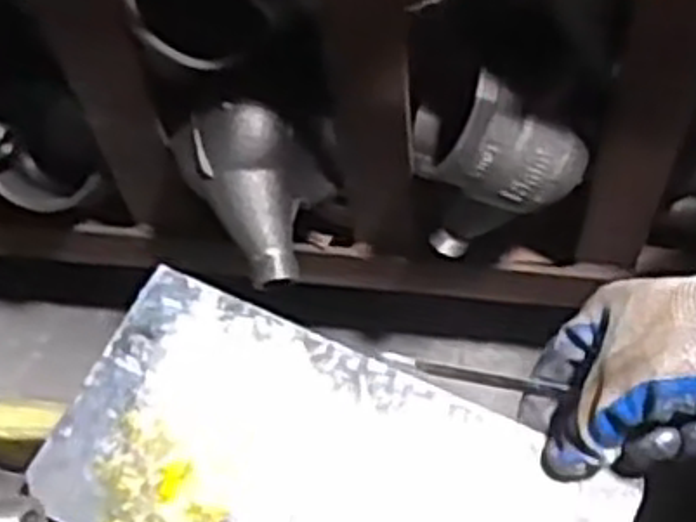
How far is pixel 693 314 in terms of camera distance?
0.402 m

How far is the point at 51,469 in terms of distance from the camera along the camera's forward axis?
47.1 centimetres

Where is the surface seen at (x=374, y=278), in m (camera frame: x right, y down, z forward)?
(0.018, 0.012, 0.720)

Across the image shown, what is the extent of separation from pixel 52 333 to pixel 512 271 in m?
0.364

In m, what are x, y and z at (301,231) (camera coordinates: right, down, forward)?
(-0.029, -0.018, 0.695)

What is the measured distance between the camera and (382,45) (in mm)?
518

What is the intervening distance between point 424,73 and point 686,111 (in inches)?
5.73

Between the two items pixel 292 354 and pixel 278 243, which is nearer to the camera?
pixel 292 354

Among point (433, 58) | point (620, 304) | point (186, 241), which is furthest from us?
point (186, 241)

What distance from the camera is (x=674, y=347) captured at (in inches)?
15.81

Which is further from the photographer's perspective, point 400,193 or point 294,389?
point 400,193

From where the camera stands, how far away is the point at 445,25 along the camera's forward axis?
0.544 metres

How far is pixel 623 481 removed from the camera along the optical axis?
0.447 meters

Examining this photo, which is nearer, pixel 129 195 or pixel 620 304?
pixel 620 304

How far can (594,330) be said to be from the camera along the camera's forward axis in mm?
449

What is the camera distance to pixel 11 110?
67.9 centimetres

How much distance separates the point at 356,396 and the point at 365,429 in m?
0.015

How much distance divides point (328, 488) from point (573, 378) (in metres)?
0.114

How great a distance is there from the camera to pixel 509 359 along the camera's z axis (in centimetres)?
81.1

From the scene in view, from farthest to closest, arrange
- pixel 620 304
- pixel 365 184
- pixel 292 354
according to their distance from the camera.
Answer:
1. pixel 365 184
2. pixel 292 354
3. pixel 620 304

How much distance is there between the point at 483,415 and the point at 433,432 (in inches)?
0.92

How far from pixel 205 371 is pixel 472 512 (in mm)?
133

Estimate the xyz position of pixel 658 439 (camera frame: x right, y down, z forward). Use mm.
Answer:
(125, 72, 424)
